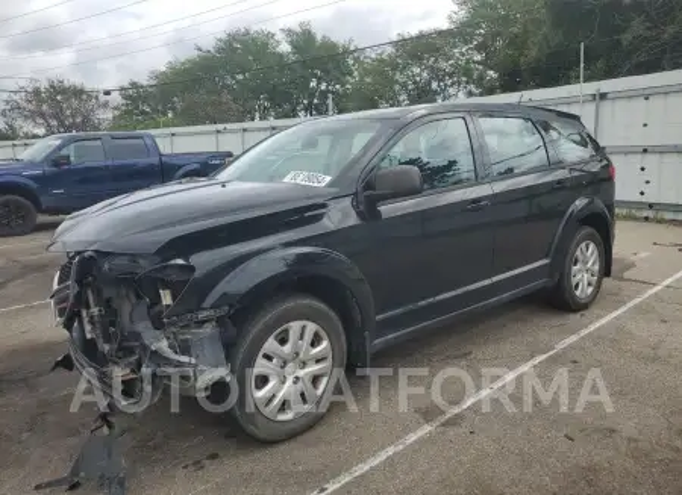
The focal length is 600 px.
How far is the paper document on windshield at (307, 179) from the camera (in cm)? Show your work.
Edge pixels: (285, 175), (329, 181)
Physical size ≈ 26.2 cm
Size in the image = √((329 - 285)² + (181 - 175)²) = 44 px
Distance from the camera = focal length · physical size / size in the image = 600 · 26.2 / 44 = 357.3 cm
